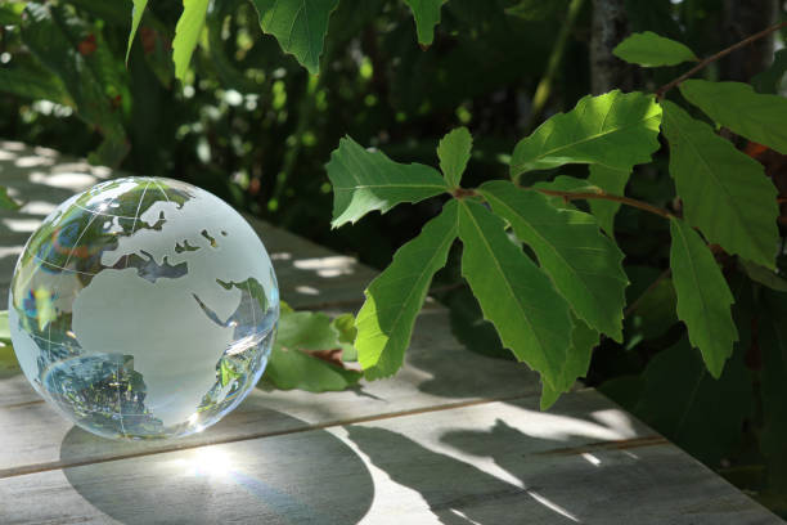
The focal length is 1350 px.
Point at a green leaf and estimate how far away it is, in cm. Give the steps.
Pixel: (513, 292)
Endpoints: (461, 201), (558, 378)
Size in the image = √((558 - 461)² + (378 - 201)²) = 202 px
Actual size ≈ 6.0 cm
Distance from the camera = focal length · actual size / size in the image = 1350 · 6.0 / 202 = 40.1 cm
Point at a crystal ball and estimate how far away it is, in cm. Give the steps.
Pixel: (143, 308)
Endpoints: (9, 321), (277, 295)
Size in the image = √((277 - 9)² + (321 - 295)²) = 269 px
Actual size ≈ 8.1 cm
Distance from the camera = focal length · actual size / size in the image = 1350 · 8.1 / 269 = 40.7 cm
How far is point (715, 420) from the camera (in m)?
0.52
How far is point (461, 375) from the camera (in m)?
0.53
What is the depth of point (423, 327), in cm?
58.2
